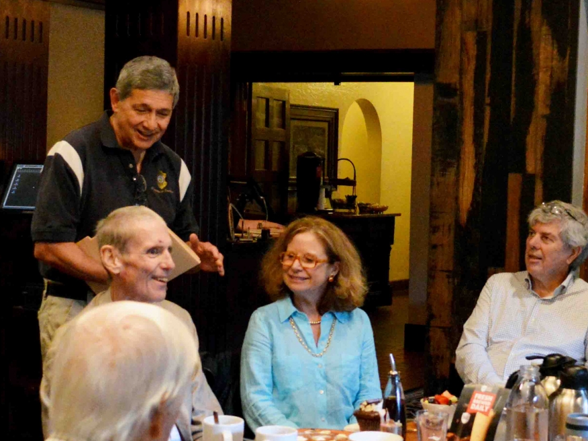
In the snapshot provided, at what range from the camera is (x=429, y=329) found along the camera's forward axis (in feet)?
17.3

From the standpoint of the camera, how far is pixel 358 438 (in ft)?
9.25

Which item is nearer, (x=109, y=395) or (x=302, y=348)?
(x=109, y=395)

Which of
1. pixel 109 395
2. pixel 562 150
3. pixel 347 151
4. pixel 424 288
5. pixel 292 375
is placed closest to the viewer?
pixel 109 395

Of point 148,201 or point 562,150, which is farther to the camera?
point 562,150

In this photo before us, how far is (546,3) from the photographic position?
500cm

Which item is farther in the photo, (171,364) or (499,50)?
(499,50)

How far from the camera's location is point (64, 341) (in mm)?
1859

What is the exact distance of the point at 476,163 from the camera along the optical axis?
516 cm

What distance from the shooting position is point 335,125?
14689 mm

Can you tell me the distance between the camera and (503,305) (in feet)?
14.0

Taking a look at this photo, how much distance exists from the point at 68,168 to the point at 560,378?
6.05 ft

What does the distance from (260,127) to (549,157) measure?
8.03 m

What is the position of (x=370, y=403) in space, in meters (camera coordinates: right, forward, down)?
(0.20, 3.15, 0.50)

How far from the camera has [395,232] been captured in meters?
15.4

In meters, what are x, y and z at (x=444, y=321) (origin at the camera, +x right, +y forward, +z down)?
(0.68, 5.24, 0.45)

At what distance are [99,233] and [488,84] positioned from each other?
2.37 meters

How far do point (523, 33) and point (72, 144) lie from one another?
2086mm

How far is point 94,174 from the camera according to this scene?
4033 mm

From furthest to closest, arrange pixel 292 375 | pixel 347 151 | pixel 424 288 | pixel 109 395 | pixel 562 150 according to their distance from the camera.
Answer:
pixel 347 151 > pixel 424 288 > pixel 562 150 > pixel 292 375 > pixel 109 395

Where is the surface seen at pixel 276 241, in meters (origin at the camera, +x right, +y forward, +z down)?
(-0.05, 3.73, 0.07)

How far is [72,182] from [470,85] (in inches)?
77.6

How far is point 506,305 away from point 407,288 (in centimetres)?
965
